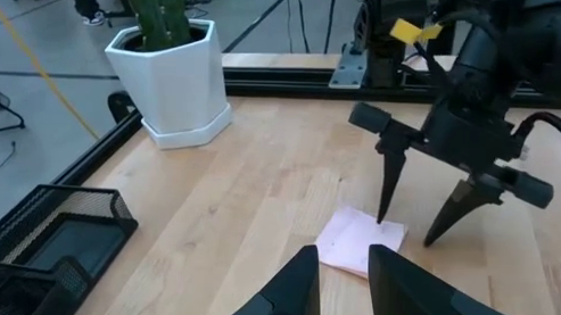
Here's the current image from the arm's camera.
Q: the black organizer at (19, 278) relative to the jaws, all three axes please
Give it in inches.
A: 10.4 inches left, 4.9 inches down and 7.0 inches forward
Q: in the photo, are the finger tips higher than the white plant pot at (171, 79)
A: no
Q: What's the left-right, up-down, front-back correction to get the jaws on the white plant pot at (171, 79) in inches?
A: 7.0 inches left, 1.3 inches up and 14.7 inches forward
